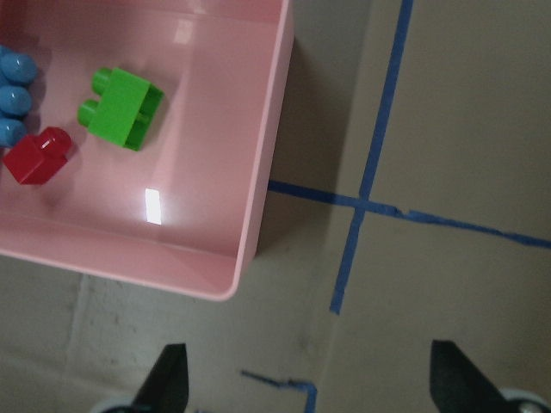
<question>Please give distance of the red block at pixel (33, 161) from the green block at pixel (121, 118).
a: 5.2 centimeters
b: 2.7 centimeters
c: 9.9 centimeters</question>
<answer>c</answer>
<question>At what distance from the camera does the red block at pixel (33, 161) appear?
a: 37.1 centimeters
b: 8.1 centimeters
c: 79.5 centimeters
d: 17.3 centimeters</question>
<answer>a</answer>
<question>Length of the red block at pixel (33, 161) (longest side)?
a: 9.7 centimeters
b: 6.3 centimeters</question>
<answer>b</answer>
